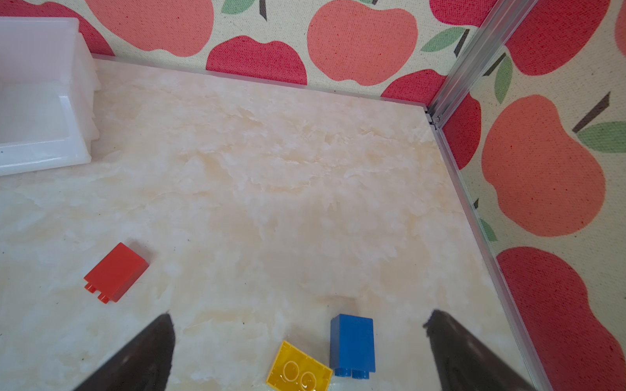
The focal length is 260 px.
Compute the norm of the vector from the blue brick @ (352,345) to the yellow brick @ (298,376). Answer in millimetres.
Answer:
51
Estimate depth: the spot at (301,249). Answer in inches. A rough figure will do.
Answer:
12
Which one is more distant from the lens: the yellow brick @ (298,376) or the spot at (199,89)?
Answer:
spot at (199,89)
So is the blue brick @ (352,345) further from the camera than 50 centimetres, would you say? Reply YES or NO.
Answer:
NO
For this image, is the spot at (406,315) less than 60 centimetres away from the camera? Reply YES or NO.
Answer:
YES
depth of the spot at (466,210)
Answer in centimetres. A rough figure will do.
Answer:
40
